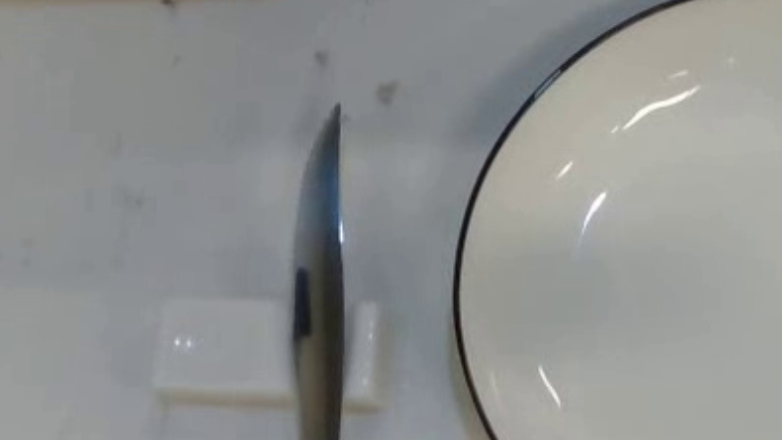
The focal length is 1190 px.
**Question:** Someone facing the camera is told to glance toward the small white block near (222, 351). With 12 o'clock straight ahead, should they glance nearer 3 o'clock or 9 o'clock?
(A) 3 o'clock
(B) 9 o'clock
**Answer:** (A)

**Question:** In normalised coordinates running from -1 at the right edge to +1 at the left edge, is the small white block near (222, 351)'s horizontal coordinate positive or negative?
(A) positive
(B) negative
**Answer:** (A)

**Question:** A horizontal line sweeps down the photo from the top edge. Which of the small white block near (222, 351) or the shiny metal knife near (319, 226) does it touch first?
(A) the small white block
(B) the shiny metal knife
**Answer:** (B)

